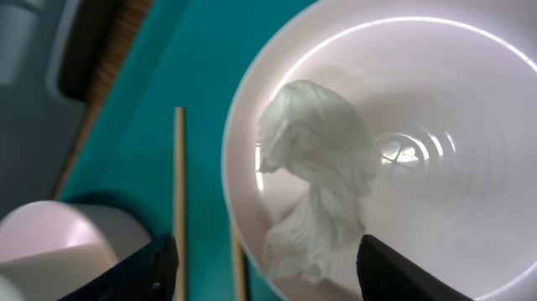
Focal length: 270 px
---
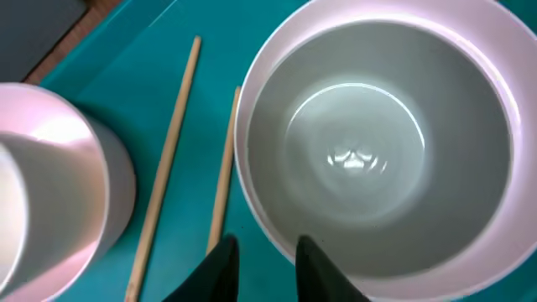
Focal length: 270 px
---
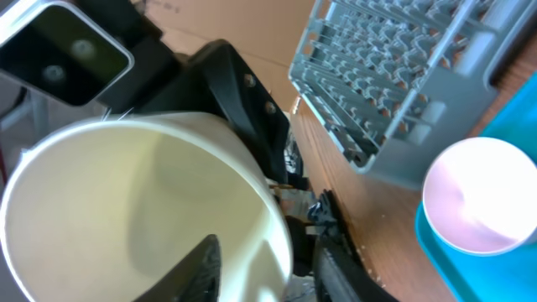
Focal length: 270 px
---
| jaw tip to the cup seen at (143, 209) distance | 0.07 m |
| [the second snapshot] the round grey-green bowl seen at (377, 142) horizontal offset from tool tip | 0.07 m to the right |
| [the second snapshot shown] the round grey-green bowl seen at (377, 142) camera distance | 0.17 m |
